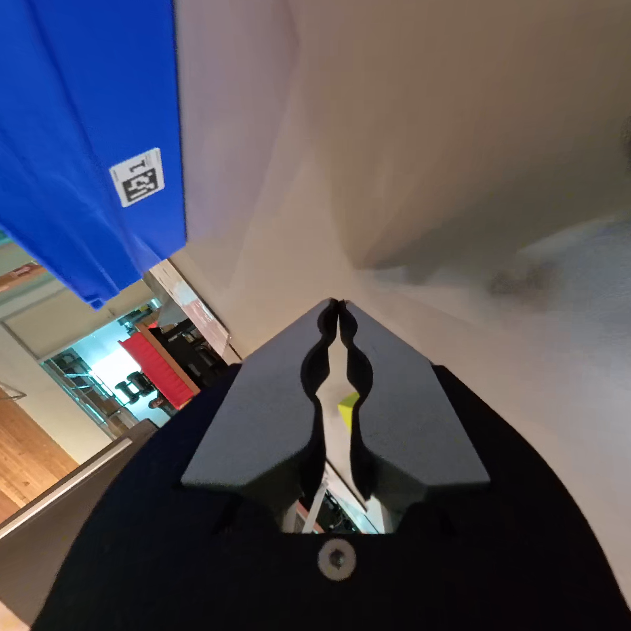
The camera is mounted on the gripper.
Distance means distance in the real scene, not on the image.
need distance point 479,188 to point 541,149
Around 1.7 centimeters

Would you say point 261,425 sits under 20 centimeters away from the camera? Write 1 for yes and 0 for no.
1

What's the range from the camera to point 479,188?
Around 9.0 centimeters

